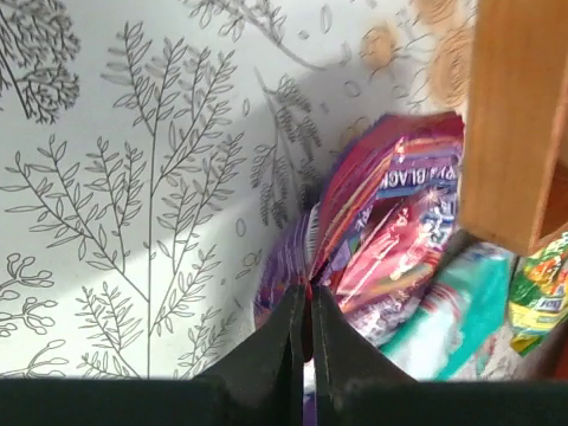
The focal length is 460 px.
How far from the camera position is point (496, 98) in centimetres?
22.3

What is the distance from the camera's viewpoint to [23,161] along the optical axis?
0.437ft

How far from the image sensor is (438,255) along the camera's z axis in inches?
6.91

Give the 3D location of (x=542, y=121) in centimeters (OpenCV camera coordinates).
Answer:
(12.1, -4.3, 20.7)

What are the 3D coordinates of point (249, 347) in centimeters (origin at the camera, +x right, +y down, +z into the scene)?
(-0.7, 2.7, 9.2)

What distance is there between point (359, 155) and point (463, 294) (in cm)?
14.7

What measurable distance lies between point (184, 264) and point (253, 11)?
0.301ft

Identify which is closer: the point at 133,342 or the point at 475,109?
the point at 133,342

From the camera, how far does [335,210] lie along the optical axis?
145 millimetres

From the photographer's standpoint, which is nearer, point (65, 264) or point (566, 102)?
point (65, 264)

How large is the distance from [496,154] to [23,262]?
0.217m

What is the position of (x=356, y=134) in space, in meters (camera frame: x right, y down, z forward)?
(0.031, -0.034, 0.198)

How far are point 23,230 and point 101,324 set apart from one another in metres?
0.045

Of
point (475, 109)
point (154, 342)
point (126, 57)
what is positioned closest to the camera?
point (126, 57)

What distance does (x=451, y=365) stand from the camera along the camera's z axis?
272 mm

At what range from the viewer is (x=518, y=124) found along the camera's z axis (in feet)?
0.717

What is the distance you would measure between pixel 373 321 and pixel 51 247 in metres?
0.116

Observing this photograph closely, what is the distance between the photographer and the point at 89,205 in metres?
0.148

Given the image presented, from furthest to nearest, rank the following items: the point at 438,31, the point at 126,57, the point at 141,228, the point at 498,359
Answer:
the point at 498,359 > the point at 438,31 > the point at 141,228 > the point at 126,57

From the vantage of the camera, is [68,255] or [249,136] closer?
[68,255]

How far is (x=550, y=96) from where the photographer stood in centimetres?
20.0

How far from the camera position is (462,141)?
0.531 ft

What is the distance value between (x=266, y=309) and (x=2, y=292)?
8.2 centimetres
